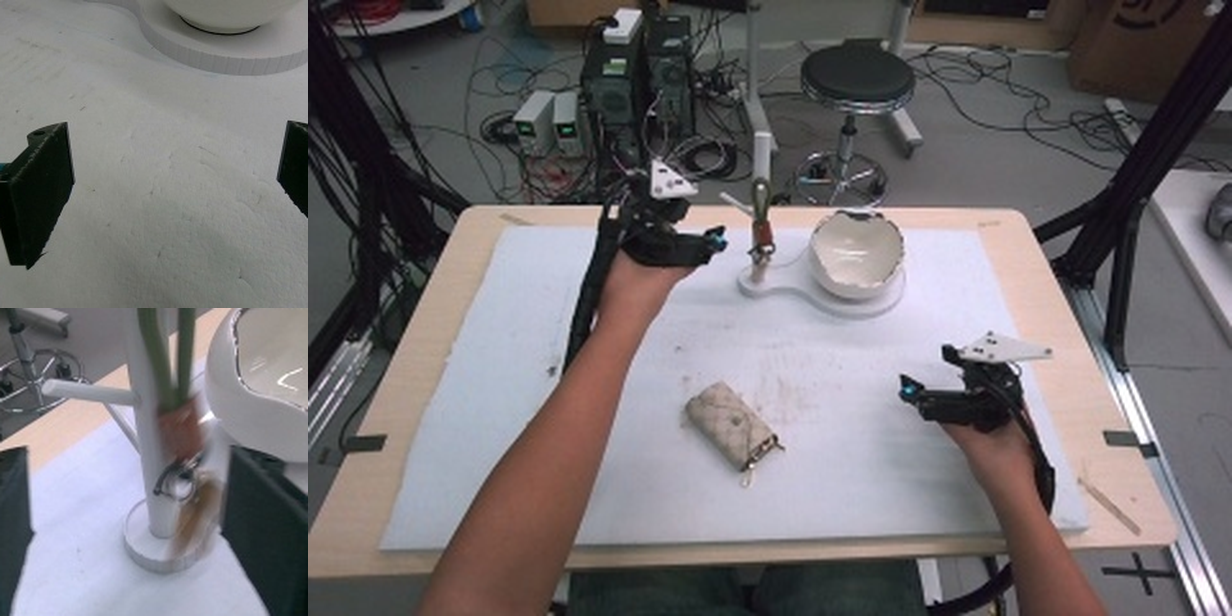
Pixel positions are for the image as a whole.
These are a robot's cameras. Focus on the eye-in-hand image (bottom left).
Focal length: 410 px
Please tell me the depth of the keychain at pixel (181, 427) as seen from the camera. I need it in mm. 199
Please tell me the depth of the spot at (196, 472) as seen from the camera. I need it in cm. 23.6
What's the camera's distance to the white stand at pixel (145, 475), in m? 0.239
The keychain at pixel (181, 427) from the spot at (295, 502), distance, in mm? 116
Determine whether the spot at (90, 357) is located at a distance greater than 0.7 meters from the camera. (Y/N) Y
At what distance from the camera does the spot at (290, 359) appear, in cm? 33.2
